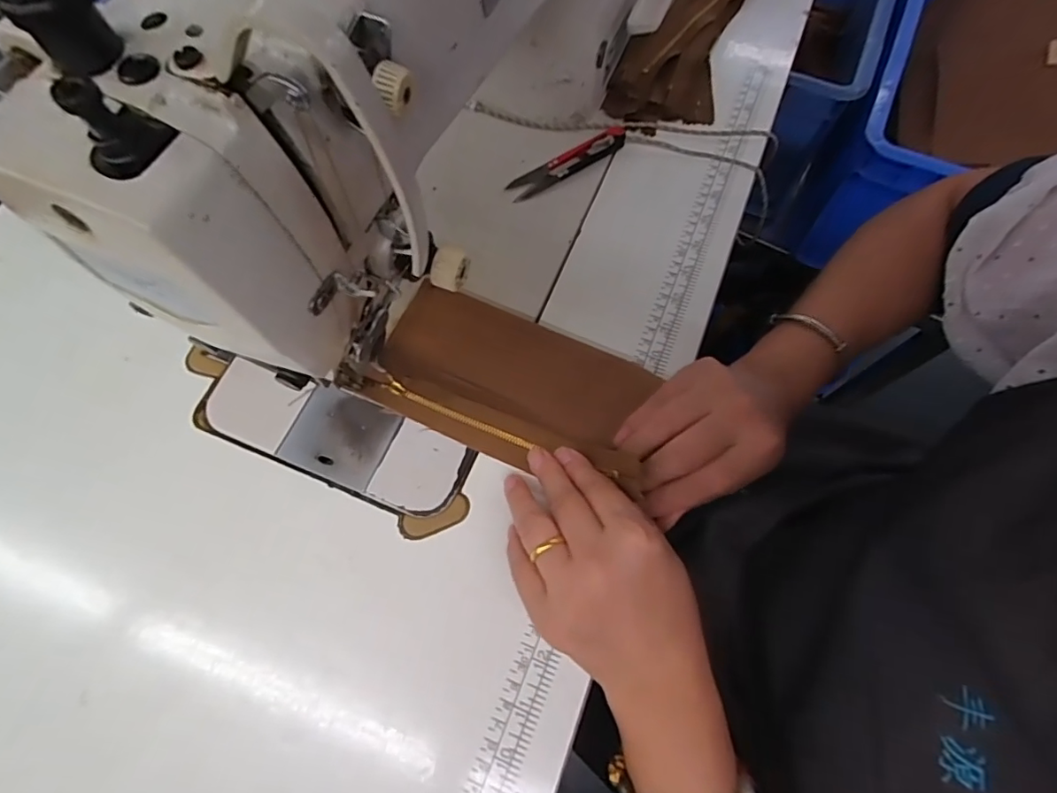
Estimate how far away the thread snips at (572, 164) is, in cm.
42.4
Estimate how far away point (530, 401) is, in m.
0.34
